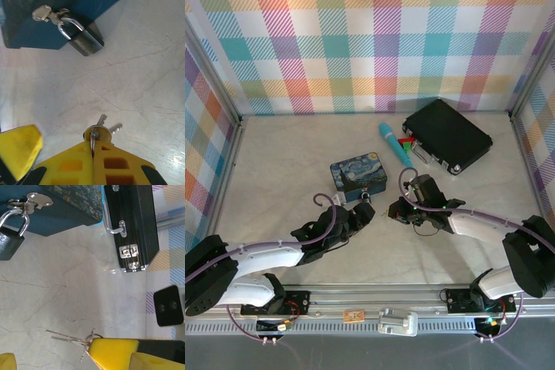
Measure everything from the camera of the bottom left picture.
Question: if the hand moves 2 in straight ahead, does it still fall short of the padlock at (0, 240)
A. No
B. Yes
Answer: B

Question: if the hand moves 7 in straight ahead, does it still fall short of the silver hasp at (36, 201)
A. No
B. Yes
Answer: A

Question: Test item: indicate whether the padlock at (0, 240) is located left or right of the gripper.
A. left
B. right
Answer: A

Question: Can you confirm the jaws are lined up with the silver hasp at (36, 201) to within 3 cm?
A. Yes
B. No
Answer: B

